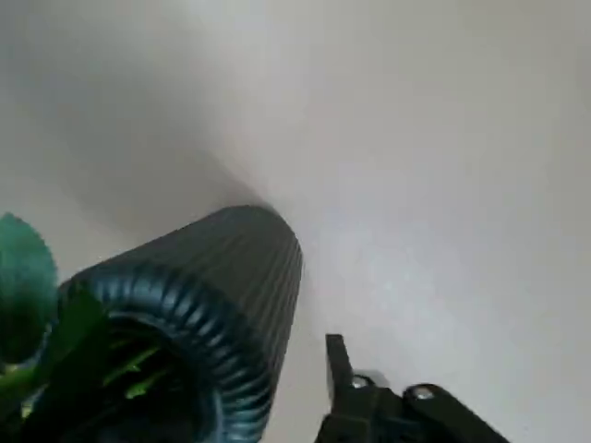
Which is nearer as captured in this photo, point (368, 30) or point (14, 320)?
point (14, 320)

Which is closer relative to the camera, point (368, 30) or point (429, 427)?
point (429, 427)

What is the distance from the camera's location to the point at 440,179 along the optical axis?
0.32 metres

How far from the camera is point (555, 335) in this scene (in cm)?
34.1

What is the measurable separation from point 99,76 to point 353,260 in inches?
10.36

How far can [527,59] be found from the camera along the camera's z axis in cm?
30.4

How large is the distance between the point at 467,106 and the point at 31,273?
0.33 m

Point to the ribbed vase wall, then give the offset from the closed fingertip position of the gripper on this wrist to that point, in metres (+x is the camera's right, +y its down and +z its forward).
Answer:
[213, 305], offset (-0.023, -0.023, -0.021)

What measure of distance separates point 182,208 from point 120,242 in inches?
2.42

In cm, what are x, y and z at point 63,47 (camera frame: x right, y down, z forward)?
(-18.7, -14.1, 28.5)

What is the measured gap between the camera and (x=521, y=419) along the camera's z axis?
0.35 meters

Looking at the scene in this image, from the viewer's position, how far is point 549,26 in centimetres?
30.1

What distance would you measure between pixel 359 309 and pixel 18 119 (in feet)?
1.08

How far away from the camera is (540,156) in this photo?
31.6 cm

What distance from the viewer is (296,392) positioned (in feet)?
1.10

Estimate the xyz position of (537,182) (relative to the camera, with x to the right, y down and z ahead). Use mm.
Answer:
(217, -37, 320)

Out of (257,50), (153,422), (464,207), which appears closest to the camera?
(153,422)

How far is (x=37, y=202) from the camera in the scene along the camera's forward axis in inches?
11.78
